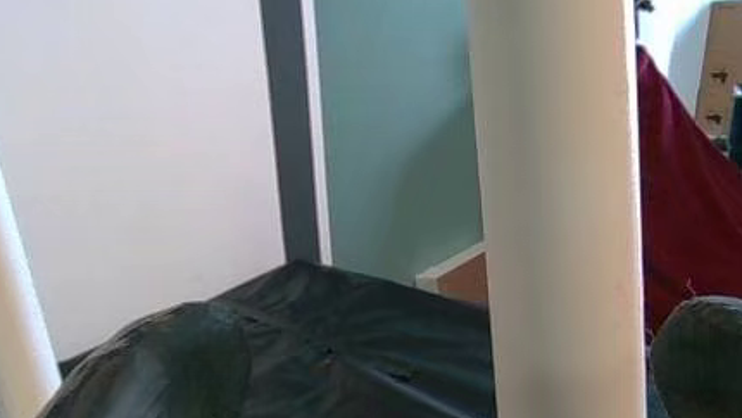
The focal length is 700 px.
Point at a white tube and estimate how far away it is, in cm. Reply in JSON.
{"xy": [551, 28], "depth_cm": 7.9}
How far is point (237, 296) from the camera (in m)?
0.88
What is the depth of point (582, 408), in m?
0.09
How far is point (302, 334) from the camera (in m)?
0.80
